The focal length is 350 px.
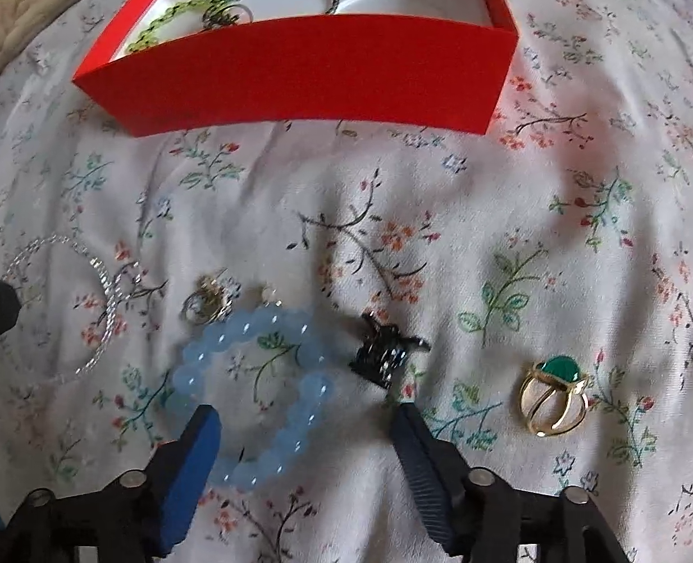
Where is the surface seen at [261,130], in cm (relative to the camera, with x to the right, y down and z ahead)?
(-3.7, -7.0, 14.4)

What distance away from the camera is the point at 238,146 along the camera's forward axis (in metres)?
0.142

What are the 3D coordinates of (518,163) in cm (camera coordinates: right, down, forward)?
(7.1, -5.0, 12.5)

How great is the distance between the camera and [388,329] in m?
0.116

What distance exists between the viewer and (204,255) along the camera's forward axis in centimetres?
13.1

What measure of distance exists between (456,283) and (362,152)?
0.204ft

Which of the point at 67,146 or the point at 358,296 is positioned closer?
the point at 358,296

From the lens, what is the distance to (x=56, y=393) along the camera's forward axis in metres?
0.124

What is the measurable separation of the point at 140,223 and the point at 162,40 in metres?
0.094

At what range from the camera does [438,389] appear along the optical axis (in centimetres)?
11.2

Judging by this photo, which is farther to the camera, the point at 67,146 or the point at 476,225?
the point at 67,146

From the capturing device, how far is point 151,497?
0.057m

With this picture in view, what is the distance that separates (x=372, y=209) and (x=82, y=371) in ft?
0.489

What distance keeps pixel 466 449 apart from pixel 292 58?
14.9cm

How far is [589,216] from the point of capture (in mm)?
111

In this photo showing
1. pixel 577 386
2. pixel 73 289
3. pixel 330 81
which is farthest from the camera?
pixel 73 289

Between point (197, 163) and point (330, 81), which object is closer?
point (330, 81)

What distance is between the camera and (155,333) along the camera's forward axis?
127 millimetres

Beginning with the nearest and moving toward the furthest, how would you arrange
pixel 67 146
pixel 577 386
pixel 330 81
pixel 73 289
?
pixel 577 386
pixel 330 81
pixel 73 289
pixel 67 146

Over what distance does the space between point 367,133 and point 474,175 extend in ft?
0.151

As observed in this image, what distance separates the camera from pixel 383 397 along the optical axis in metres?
0.114

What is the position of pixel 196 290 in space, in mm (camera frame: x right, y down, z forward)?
(-60, 3, 129)

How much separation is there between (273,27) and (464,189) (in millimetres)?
89
